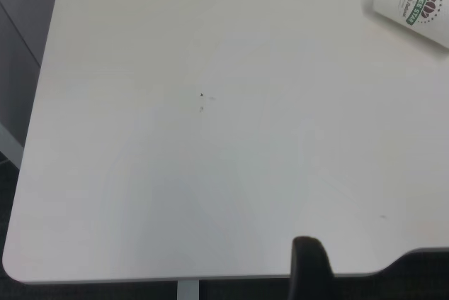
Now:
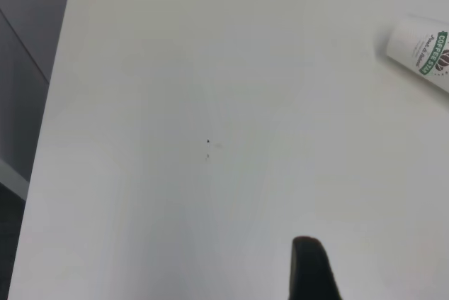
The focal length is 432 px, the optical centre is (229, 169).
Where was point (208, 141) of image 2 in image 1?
[202, 94]
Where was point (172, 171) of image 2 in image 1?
[167, 123]
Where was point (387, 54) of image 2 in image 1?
[374, 9]
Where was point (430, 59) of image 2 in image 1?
[416, 8]
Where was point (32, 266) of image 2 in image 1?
[29, 213]
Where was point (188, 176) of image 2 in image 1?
[182, 127]
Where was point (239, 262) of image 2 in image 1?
[235, 205]
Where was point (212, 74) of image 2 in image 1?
[204, 33]
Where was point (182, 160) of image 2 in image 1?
[177, 113]
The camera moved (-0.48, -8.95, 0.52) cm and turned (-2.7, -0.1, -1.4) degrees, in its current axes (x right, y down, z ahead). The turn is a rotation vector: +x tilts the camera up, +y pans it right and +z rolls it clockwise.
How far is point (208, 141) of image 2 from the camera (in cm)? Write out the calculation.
Match in image 1: (202, 94)
Lens distortion: small
Without the rotation = (202, 94) rotated by (2.7, 0.1, 1.4) degrees = (205, 72)
Disparity in y = 72 - 141 = -69 px
Pixels from centre = 72 - 169 = -97 px
Depth = (focal length × move down - pixels from centre × move ahead) / disparity = (432 × (-8.95) - (-97) × 0.52) / (-69) = (-3866.4 - (-50.44)) / (-69) = -3815.96 / (-69) = 55.3 cm
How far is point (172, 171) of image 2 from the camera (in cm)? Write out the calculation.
Match in image 1: (167, 123)
Lens distortion: small
Without the rotation = (167, 123) rotated by (2.7, 0.1, 1.4) degrees = (169, 101)
Disparity in y = 101 - 171 = -70 px
Pixels from centre = 101 - 169 = -68 px
Depth = (focal length × move down - pixels from centre × move ahead) / disparity = (432 × (-8.95) - (-68) × 0.52) / (-70) = (-3866.4 - (-35.36)) / (-70) = -3831.04 / (-70) = 54.7 cm
